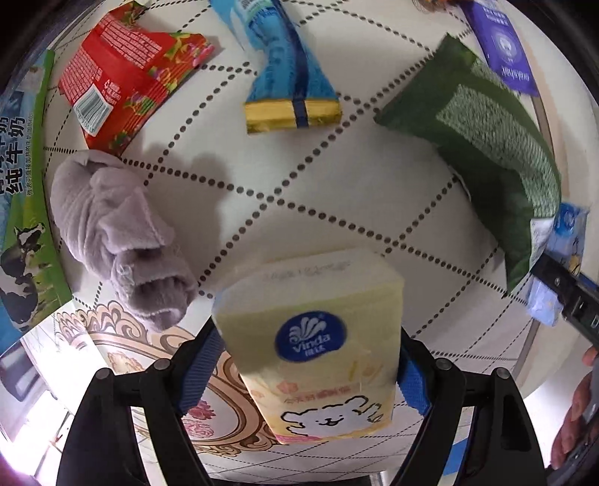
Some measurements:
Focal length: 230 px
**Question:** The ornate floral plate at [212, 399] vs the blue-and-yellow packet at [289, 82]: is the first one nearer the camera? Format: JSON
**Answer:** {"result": false}

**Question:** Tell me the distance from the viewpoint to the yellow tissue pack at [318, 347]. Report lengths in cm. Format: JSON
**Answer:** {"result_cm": 7.8}

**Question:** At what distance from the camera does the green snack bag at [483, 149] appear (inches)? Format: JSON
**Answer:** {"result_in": 3.0}

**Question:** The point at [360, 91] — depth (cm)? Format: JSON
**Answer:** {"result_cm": 7.7}

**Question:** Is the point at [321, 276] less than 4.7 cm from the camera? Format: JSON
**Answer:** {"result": false}

